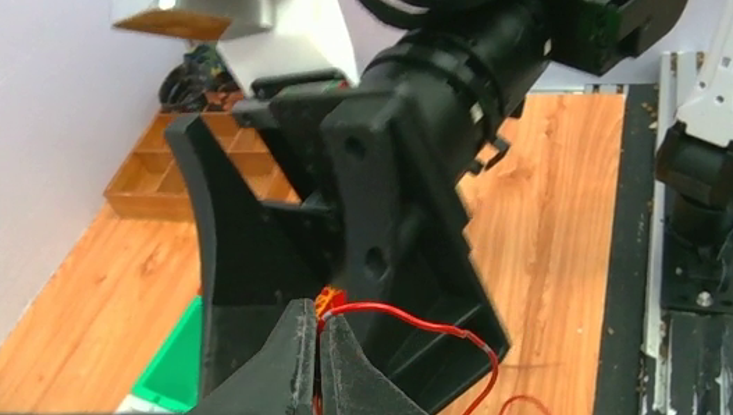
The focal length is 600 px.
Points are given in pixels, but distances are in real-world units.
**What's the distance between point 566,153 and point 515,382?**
around 31.6 centimeters

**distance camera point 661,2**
around 26.3 centimeters

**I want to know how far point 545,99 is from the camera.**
around 83.6 centimeters

